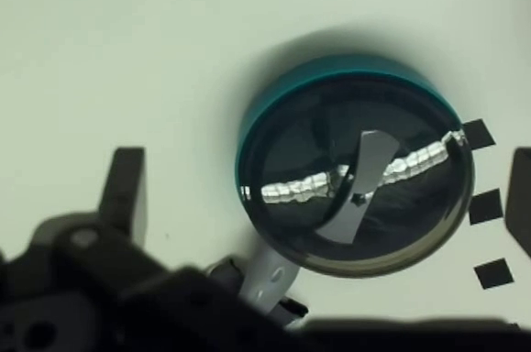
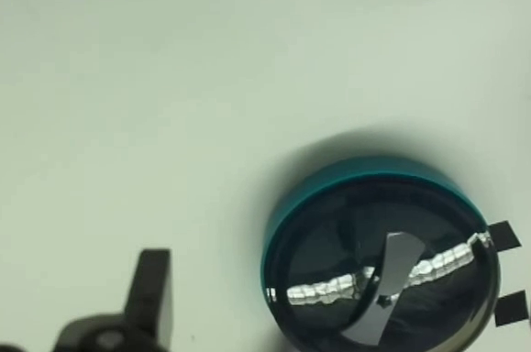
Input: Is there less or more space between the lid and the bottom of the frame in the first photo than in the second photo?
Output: More.
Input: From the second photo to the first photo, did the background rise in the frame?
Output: Yes.
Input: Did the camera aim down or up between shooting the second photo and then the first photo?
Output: Down.
